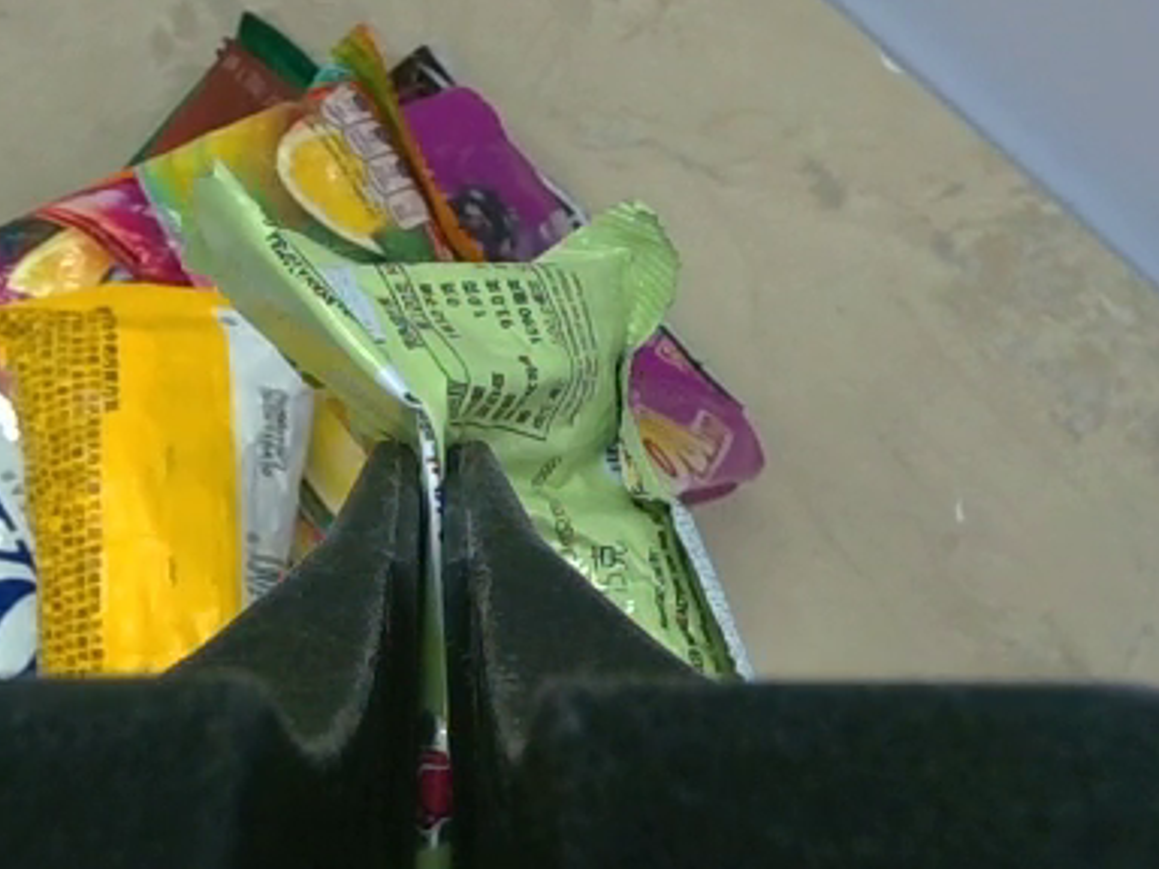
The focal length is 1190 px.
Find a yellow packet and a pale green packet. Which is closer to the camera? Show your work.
Yellow packet: pixel (164, 414), depth ≈ 18.9 cm
Pale green packet: pixel (505, 354), depth ≈ 15.2 cm
Comparison: 15.2 < 18.9
Closer: pale green packet
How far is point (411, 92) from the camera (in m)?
0.409
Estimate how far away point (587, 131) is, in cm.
44.4
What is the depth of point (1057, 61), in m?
0.464
